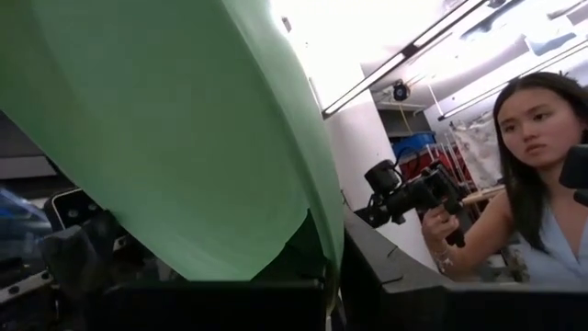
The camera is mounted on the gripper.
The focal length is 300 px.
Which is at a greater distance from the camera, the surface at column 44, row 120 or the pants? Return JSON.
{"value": null}

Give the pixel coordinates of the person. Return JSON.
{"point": [528, 175]}

